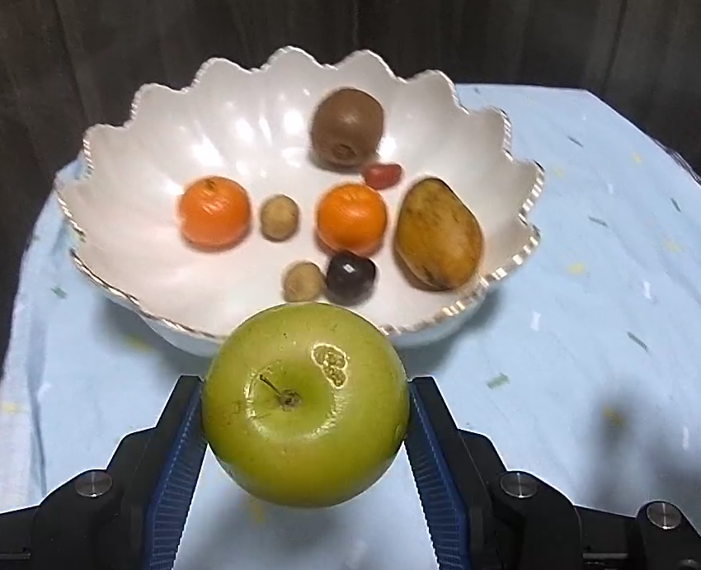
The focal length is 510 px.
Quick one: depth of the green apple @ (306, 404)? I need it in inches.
3.9 in
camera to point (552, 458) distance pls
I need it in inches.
9.1 in
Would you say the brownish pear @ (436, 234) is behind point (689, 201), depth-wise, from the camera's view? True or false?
False
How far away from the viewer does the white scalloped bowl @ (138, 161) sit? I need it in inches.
12.6 in
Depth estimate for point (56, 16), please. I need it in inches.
14.4 in
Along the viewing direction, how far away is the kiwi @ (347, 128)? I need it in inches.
13.5 in
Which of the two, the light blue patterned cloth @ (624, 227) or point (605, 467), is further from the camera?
The light blue patterned cloth @ (624, 227)
